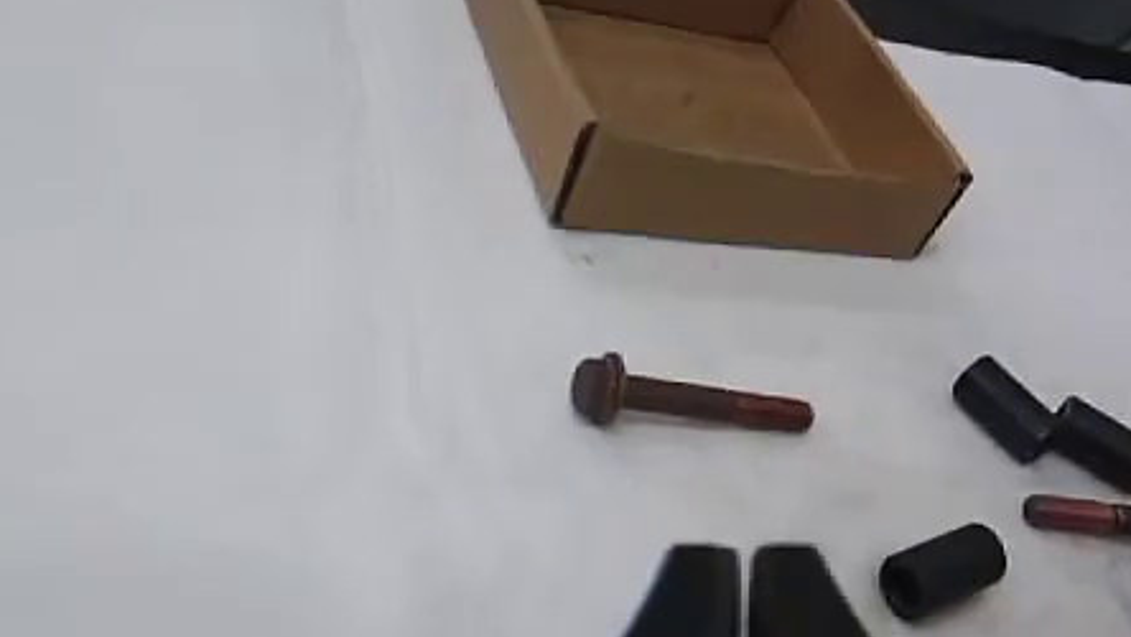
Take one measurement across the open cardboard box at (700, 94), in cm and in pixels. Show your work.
Actual size ≈ 17.6 cm
Edges: (485, 51), (954, 145)
Size in pixels = √((954 - 485)² + (145 - 51)²) = 478 px
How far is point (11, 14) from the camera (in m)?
0.385
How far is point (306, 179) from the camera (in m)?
0.377
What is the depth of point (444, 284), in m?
0.365
